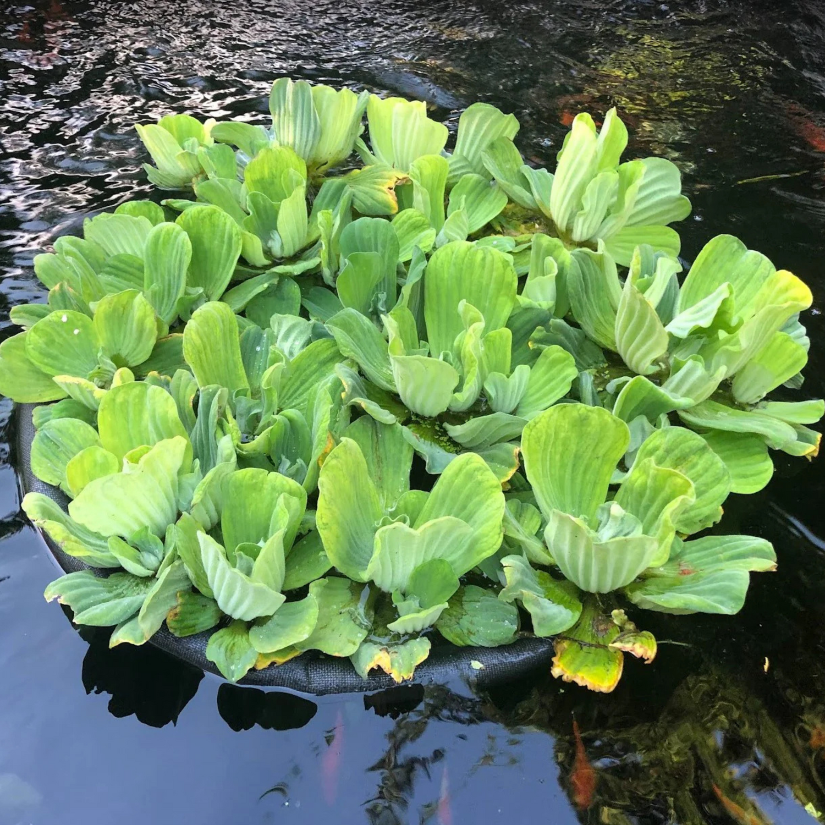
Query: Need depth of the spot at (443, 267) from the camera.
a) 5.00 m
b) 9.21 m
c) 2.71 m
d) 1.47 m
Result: d) 1.47 m
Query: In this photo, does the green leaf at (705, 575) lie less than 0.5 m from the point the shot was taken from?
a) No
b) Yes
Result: a) No
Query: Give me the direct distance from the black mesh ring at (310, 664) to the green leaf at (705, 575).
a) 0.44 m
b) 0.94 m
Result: a) 0.44 m
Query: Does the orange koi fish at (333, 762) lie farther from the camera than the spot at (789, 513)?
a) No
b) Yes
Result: a) No
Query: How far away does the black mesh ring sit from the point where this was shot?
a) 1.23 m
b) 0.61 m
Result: a) 1.23 m
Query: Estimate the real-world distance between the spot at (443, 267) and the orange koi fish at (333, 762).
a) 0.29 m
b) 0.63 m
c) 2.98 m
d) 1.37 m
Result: b) 0.63 m
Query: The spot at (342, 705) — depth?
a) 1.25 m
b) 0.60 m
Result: a) 1.25 m
